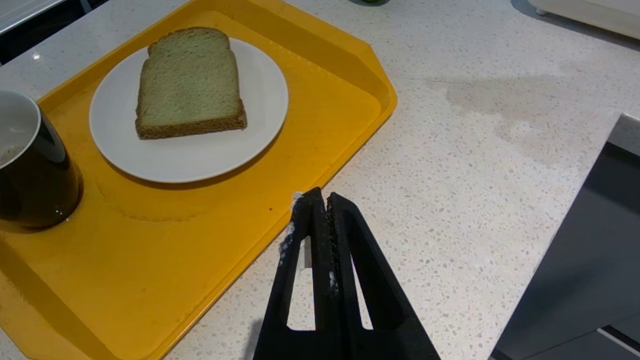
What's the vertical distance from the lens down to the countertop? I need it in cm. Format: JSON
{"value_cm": 32.8}

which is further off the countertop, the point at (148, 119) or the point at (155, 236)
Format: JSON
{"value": "point at (148, 119)"}

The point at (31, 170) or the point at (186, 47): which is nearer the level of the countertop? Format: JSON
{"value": "point at (186, 47)"}

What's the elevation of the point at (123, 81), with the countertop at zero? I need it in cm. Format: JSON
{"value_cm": 1.9}

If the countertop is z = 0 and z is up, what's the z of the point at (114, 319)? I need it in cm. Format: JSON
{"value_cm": 0.0}

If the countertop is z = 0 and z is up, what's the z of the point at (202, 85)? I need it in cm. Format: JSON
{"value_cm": 3.0}

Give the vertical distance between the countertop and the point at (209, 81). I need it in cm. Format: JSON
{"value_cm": 2.9}

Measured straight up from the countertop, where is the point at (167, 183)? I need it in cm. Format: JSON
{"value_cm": 1.9}

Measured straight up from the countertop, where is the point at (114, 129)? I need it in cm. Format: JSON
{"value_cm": 1.7}

